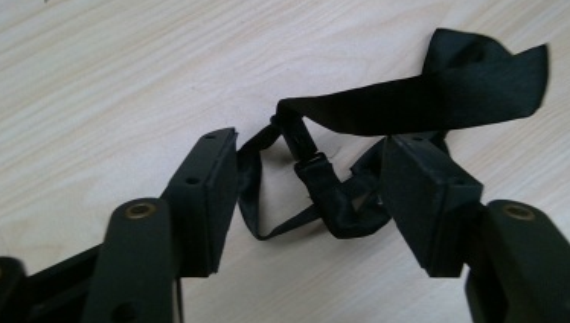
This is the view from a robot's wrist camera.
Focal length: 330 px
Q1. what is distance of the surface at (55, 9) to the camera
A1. 0.19 m

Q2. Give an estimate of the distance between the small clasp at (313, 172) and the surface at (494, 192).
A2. 0.09 m

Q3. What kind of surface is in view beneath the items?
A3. It is a pale surface with a wood-grain pattern.

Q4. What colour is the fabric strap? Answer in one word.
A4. Black

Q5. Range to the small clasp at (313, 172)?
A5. 0.14 m

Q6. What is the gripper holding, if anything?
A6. Nothing, its jaws are open

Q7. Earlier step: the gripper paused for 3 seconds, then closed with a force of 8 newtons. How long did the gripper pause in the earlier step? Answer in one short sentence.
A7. The gripper paused for 3 seconds.

